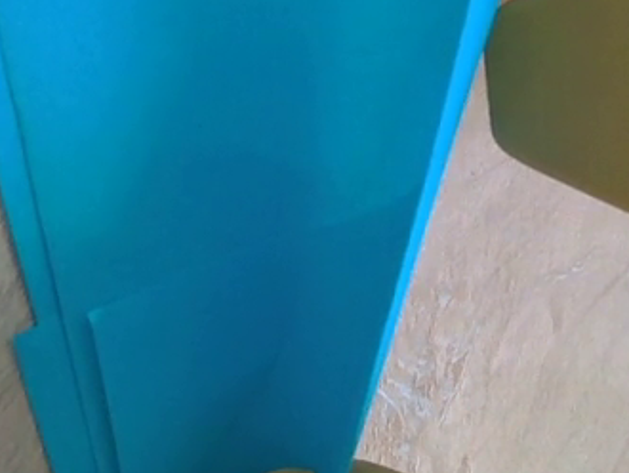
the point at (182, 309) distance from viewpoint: 7.9 cm.
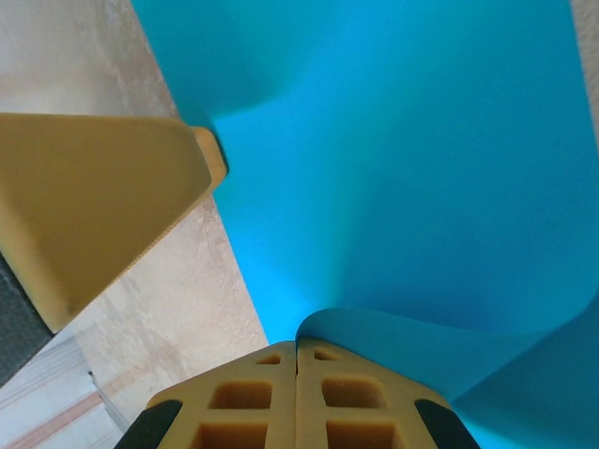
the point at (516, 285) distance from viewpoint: 6.3 cm.
